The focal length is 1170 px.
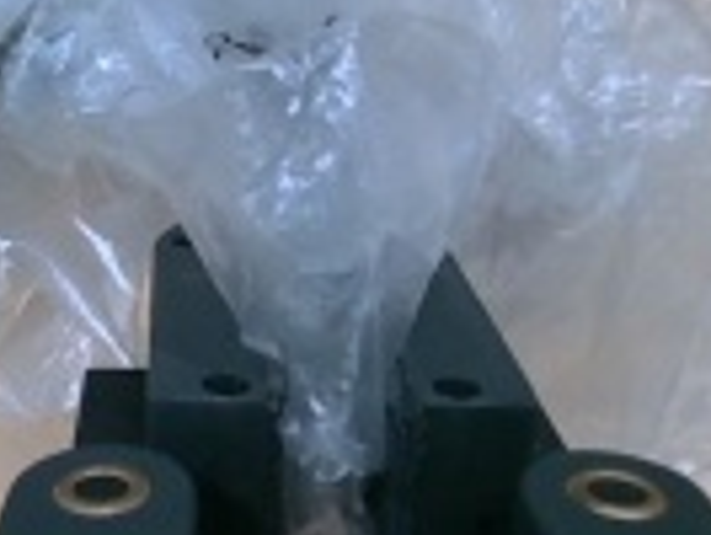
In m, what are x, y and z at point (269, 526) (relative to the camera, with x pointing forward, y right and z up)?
(0.082, -0.006, -0.018)

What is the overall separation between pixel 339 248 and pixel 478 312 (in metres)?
0.012

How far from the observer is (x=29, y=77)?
11.0cm

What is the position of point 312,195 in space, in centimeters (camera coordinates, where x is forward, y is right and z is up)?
(9.4, -0.4, 0.6)

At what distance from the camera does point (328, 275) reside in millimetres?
92

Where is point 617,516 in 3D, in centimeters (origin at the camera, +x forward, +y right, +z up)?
(7.3, 1.6, -1.5)

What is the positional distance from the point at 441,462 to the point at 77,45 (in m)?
0.056

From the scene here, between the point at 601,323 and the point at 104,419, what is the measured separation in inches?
2.10

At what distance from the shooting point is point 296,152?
3.75 inches

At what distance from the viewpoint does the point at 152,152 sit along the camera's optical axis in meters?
0.100

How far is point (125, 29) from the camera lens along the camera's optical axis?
0.109 meters

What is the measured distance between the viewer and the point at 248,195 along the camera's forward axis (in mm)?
94

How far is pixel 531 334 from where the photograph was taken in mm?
118

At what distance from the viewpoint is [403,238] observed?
0.311 feet

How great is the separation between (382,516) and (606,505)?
18 millimetres

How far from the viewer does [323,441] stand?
8.9cm
